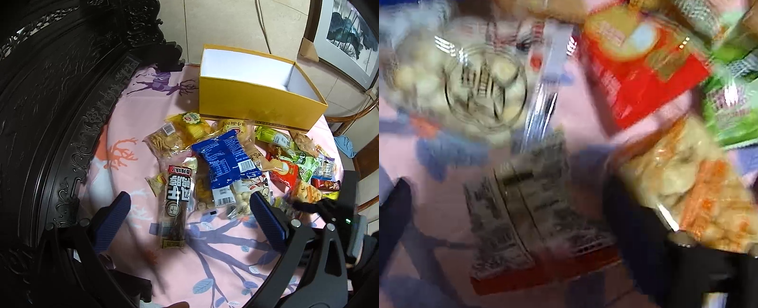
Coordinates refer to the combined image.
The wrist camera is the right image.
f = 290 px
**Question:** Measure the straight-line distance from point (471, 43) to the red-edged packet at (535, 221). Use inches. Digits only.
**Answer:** 3.6

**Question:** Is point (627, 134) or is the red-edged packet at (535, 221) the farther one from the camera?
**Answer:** point (627, 134)

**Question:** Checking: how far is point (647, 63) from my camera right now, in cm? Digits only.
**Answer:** 13.6

